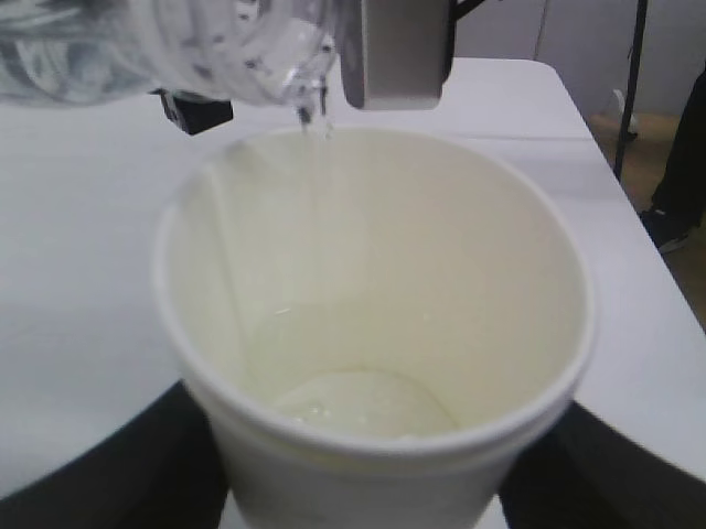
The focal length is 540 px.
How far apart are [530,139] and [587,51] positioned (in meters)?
1.514

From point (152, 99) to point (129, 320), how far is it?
0.257m

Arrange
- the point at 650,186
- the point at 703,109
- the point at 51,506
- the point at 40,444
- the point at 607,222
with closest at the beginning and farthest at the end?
the point at 51,506 < the point at 40,444 < the point at 607,222 < the point at 703,109 < the point at 650,186

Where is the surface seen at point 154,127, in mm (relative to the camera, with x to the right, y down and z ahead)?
(-150, -90, 413)

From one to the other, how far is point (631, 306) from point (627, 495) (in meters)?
0.224

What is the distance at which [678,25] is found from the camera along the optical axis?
5.485 ft

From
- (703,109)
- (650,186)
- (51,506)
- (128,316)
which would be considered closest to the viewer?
(51,506)

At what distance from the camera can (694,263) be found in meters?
1.325

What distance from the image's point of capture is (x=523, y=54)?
1.691 metres

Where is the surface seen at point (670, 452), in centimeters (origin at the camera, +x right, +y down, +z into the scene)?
(11.7, 7.6, 20.2)

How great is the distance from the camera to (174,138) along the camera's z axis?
39.8 centimetres

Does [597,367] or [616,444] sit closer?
[616,444]

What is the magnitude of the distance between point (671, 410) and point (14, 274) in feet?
1.012

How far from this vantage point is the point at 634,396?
8.69 inches

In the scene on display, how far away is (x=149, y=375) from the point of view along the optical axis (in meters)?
0.229

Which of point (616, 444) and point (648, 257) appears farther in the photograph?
point (648, 257)

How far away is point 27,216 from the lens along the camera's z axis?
320mm

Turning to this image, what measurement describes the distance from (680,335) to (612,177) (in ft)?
0.447

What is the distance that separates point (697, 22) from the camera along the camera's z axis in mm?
1662

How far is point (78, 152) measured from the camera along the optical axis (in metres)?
0.380

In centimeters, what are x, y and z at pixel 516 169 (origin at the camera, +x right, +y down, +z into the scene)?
(10.8, -5.1, 36.0)

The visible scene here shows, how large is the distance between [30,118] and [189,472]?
43.1 cm
